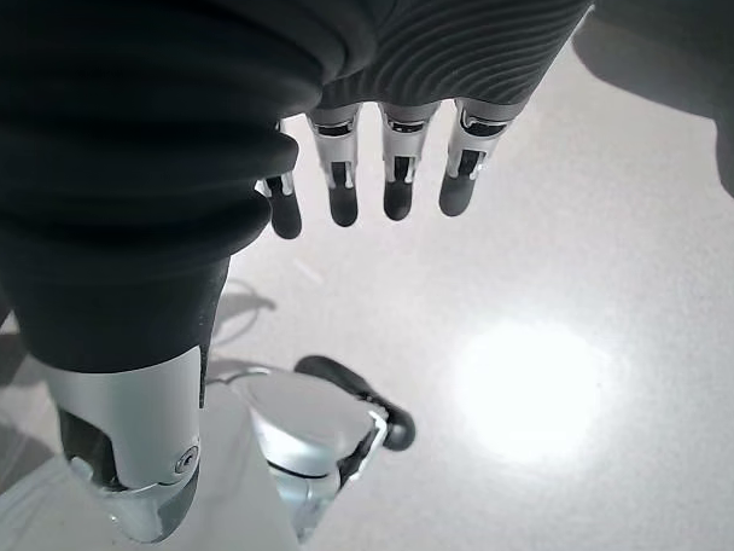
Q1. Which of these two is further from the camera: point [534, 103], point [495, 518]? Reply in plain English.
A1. Point [534, 103] is more distant.

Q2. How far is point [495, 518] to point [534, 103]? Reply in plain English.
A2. I get 26.5 in.

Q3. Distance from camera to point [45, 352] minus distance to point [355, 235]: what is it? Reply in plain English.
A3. Approximately -22.6 in.

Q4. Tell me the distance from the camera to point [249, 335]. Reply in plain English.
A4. Estimated at 23.8 in.

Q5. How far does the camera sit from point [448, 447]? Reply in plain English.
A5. It's roughly 21.3 in from the lens.

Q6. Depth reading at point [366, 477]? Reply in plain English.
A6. Somewhere near 21.4 in.

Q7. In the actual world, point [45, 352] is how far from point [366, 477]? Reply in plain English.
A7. About 22.6 in apart.

